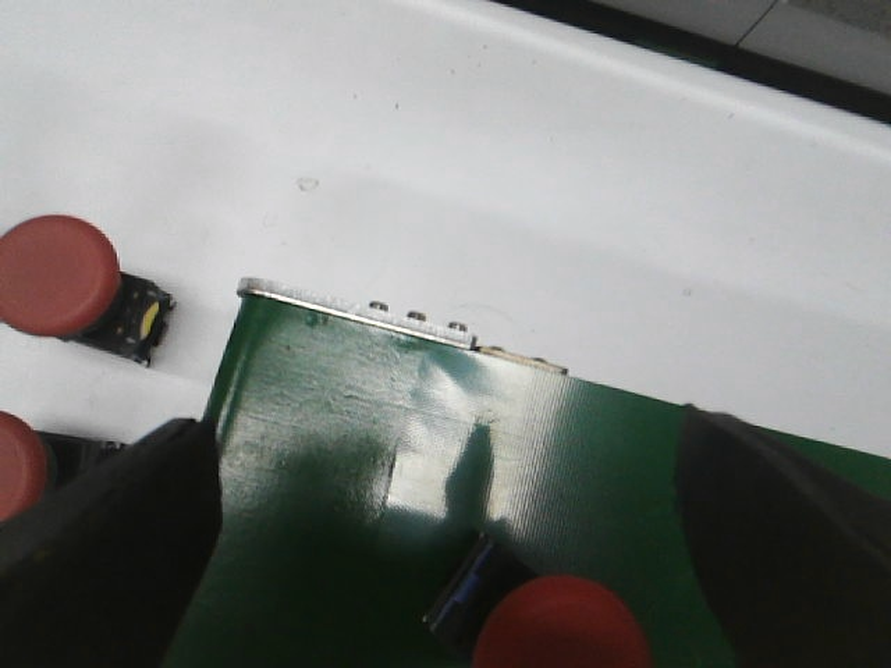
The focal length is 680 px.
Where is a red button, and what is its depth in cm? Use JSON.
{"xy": [60, 272], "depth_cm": 20.9}
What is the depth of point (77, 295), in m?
0.208
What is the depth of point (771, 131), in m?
0.344
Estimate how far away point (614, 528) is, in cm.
21.9
